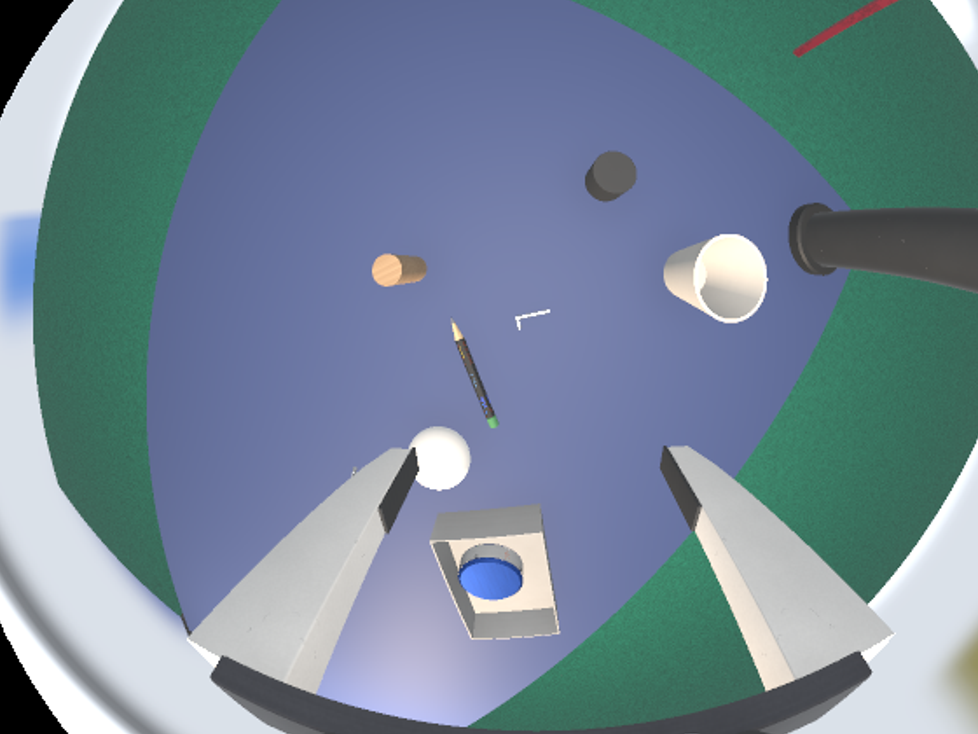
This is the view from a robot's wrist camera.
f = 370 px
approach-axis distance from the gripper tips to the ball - 7.7 in.
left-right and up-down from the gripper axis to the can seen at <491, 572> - Left by 2.3 in and down by 12.0 in.
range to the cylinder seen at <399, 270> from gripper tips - 8.7 in.
